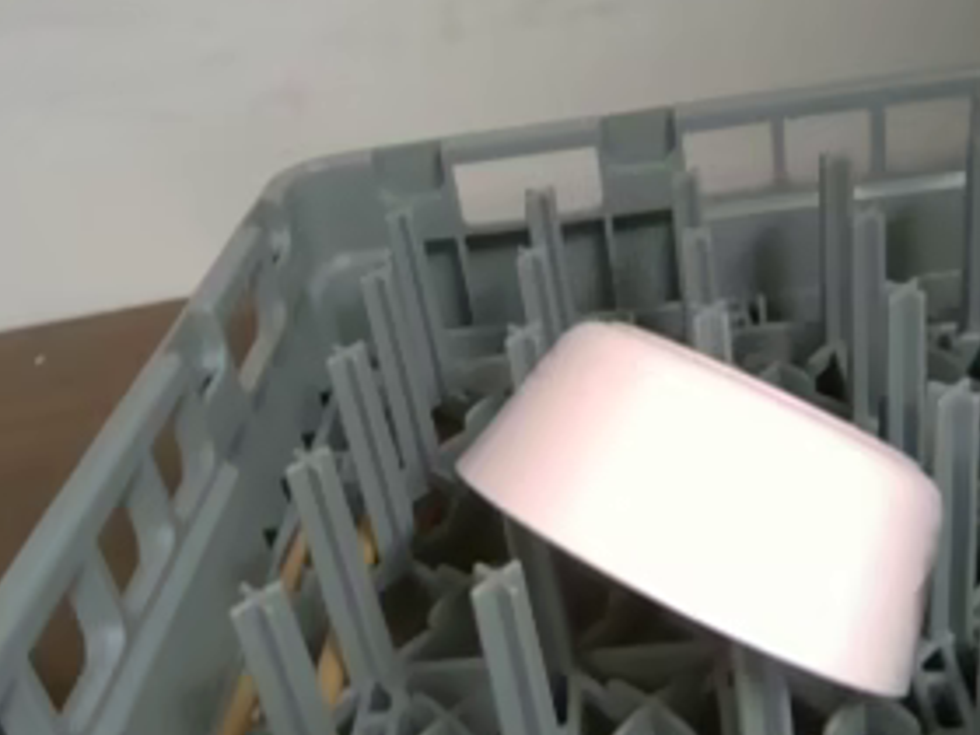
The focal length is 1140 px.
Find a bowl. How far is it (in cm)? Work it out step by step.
Location: (691, 481)
Edge pixels: (514, 398), (921, 594)
Apparent size = sqrt((921 - 514)**2 + (594 - 398)**2) = 452 px
True size ~ 10.2 cm
Depth = focal length * true size / apparent size = 1140 * 10.2 / 452 = 25.7 cm
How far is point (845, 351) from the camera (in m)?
0.443
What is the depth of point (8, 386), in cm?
58.1
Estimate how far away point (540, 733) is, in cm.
26.1
